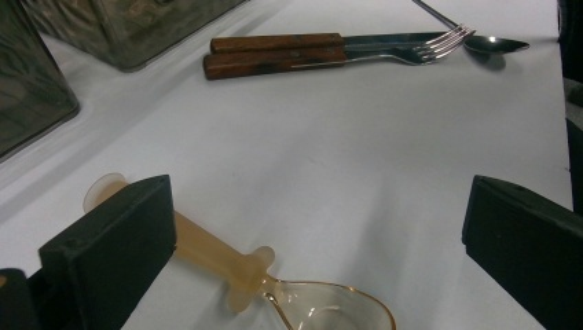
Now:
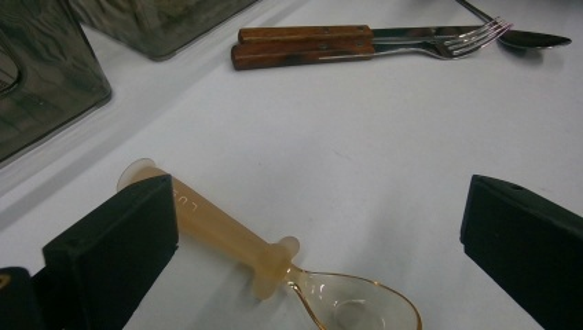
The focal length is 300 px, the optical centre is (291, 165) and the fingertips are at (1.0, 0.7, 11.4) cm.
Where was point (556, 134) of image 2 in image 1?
[520, 134]
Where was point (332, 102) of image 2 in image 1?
[305, 109]
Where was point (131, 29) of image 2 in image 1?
[98, 40]
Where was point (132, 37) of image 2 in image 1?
[100, 49]
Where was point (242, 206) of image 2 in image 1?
[215, 218]
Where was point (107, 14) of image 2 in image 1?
[73, 25]
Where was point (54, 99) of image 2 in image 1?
[15, 114]
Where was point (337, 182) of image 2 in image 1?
[312, 189]
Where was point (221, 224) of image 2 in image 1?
[193, 237]
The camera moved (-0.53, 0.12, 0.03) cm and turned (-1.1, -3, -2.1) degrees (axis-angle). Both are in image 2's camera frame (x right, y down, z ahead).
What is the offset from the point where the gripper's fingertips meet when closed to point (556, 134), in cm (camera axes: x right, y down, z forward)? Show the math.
In image 1: (520, 134)
Lens distortion: small, but there's too little parallax to triangulate reliably
Depth by eye ≈ 18.2 cm
Right of the camera ≈ 16.3 cm
Down from the camera ≈ -1.9 cm
From the fingertips = (right, down, depth) - fingertips = (16.3, -1.9, 18.2) - (1.0, 0.7, 11.4) = (15.3, -2.6, 6.8) cm
Would closing now pinch that exact spot? no
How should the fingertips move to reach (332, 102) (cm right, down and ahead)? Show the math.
In image 1: (305, 109)
Lens distortion: small
Without the rotation = (305, 109) rotated by (1.1, 3, 2.1) degrees = (323, 104)
Parallax in x = 323 - 332 = -9 px, too small to triangulate
Depth by eye ≈ 18.6 cm
Right of the camera = (x - centre x) · depth / focal length = (332 - 291) · 18.6 / 300 = 2.5 cm
Down from the camera = (y - centre y) · depth / focal length = (102 - 165) · 18.6 / 300 = -3.9 cm
From the fingertips = (right, down, depth) - fingertips = (2.5, -3.9, 18.6) - (1.0, 0.7, 11.4) = (1.5, -4.6, 7.2) cm
Would closing now pinch that exact spot? no
